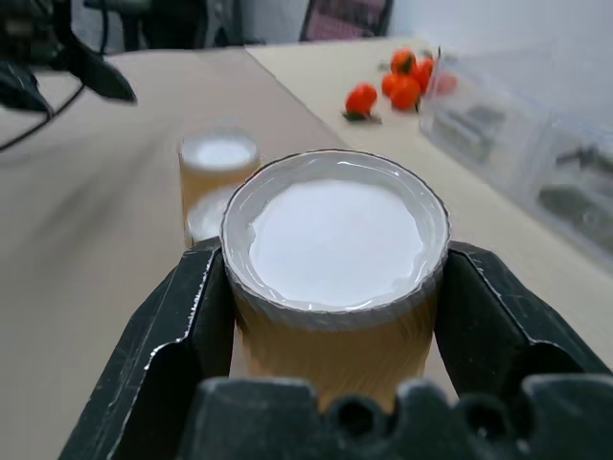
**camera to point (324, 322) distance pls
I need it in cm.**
7.2 centimeters

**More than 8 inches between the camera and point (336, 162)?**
no

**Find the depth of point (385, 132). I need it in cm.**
48.9 centimeters

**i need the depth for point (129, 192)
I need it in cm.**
34.5 centimeters

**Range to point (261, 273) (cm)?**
8.1 centimeters

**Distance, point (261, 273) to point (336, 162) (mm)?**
42 millimeters

